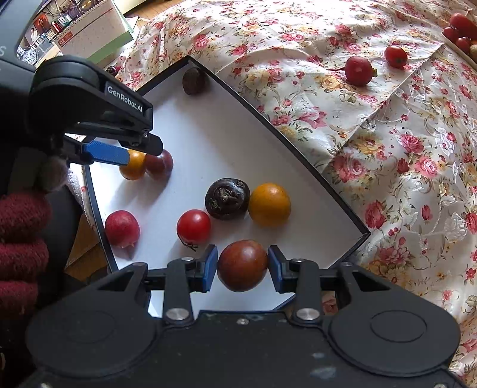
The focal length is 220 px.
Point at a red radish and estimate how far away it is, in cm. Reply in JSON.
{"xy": [359, 70], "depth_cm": 19.4}
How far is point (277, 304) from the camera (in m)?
0.185
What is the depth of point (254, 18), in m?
0.283
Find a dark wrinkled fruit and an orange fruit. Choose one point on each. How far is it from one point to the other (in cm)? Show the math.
Dark wrinkled fruit: at (228, 198), depth ≈ 19.9 cm
Orange fruit: at (269, 204), depth ≈ 18.4 cm
Difference in the image plane ≈ 3.6 cm
Depth difference = 19.9 − 18.4 = 1.5 cm
Straight-line distance = √(difference in the image plane² + depth difference²) = √(3.6² + 1.5²) = 3.9 cm
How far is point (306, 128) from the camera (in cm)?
20.8
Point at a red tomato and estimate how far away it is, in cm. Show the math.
Pixel: (194, 226)
Edge pixels: (176, 229), (211, 229)
Size in the image = 211 − 176 = 35 px
Real size ≈ 3.3 cm
Depth = focal length × real size / size in the image = 220 × 3.3 / 35 = 20.7 cm
